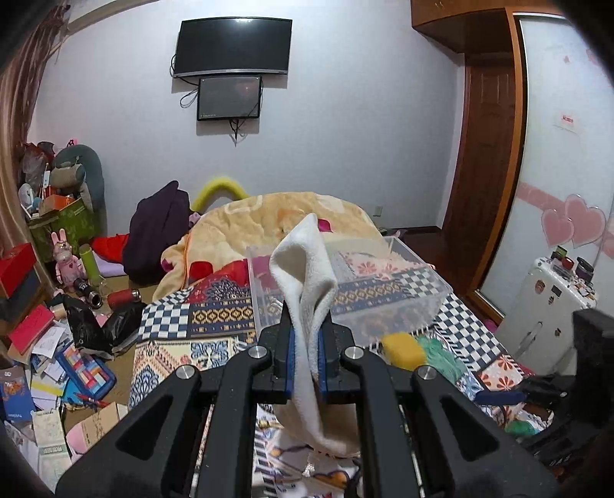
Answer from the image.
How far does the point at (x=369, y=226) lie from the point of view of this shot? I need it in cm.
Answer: It's about 93.9 cm away.
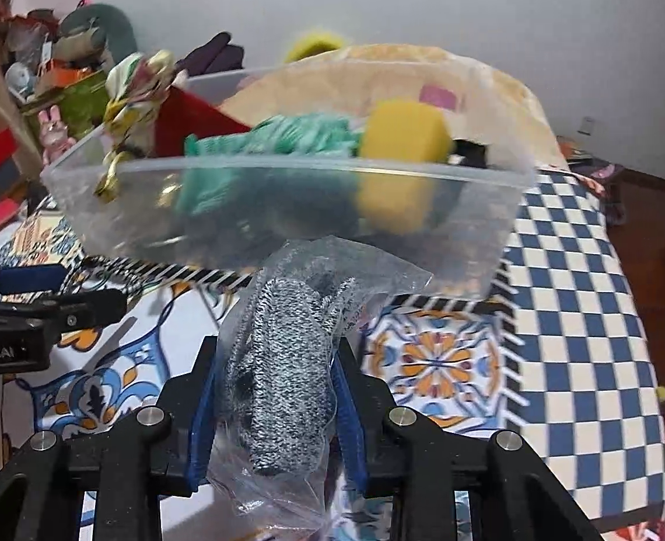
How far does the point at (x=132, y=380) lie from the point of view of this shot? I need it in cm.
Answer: It's about 15.0 cm away.
